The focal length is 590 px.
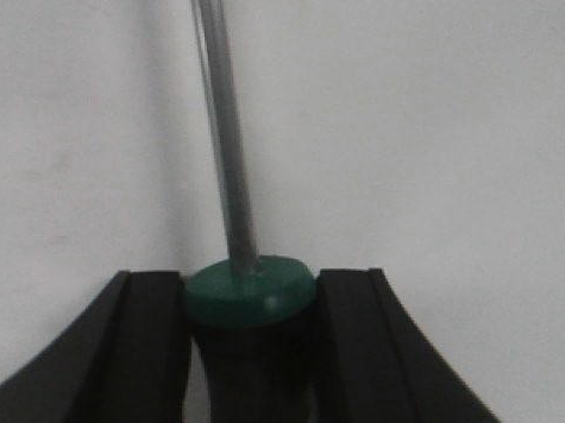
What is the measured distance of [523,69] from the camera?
0.140 meters

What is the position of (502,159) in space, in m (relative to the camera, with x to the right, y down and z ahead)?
(0.053, -0.013, 0.144)

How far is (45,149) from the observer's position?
115 millimetres

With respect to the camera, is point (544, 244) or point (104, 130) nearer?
point (104, 130)

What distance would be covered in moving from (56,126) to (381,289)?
70 mm

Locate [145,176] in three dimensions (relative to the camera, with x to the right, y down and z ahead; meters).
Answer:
(-0.029, -0.007, 0.122)

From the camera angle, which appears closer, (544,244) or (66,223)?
(66,223)

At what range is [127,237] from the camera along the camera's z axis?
12.4 cm

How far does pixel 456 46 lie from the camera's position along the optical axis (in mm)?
135

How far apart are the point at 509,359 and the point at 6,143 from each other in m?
0.128

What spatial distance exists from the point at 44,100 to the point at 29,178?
0.053ft

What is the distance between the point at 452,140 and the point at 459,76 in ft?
0.049

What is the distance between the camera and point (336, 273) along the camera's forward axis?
107mm

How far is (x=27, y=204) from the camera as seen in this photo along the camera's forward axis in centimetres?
11.7

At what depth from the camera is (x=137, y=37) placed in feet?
0.378

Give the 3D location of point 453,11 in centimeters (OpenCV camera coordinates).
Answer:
(3.9, -4.6, 13.3)

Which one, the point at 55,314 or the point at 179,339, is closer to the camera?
the point at 179,339

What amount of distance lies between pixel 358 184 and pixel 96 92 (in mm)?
61

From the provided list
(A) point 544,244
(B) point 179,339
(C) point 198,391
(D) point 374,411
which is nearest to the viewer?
(D) point 374,411

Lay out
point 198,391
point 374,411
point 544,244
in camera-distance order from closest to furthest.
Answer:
point 374,411 < point 198,391 < point 544,244

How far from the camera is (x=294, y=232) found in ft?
0.440

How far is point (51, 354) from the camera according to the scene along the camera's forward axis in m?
0.081
